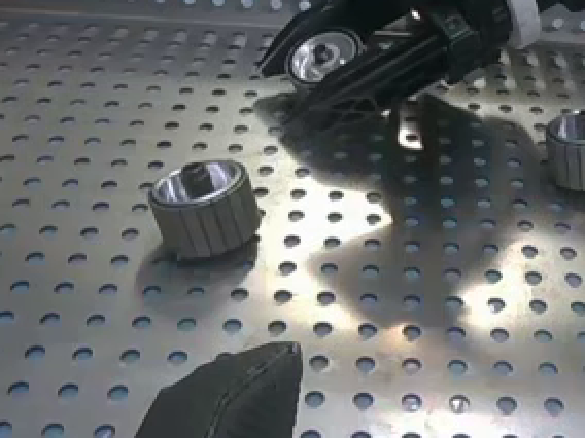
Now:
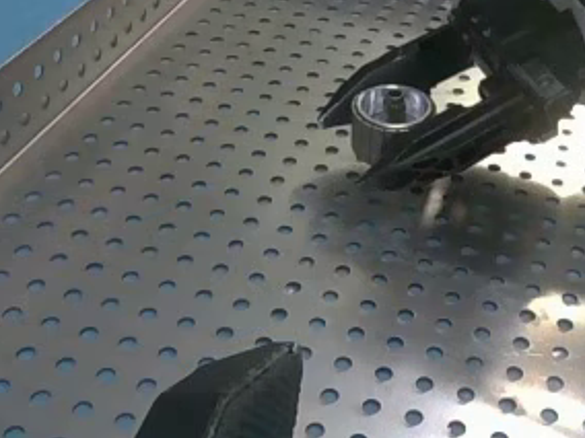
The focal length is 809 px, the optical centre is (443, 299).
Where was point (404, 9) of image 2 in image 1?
[188, 54]
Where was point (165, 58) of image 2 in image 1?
out of view
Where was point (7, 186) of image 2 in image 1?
out of view
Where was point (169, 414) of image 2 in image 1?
on the gripper
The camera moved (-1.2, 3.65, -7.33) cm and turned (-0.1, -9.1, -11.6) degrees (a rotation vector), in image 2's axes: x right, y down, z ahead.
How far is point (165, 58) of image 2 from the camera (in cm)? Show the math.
Match in image 1: out of view, so can't triangulate
Depth by eye ≈ 41.5 cm
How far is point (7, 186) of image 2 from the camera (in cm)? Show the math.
Match in image 1: out of view, so can't triangulate
Depth by eye ≈ 33.3 cm
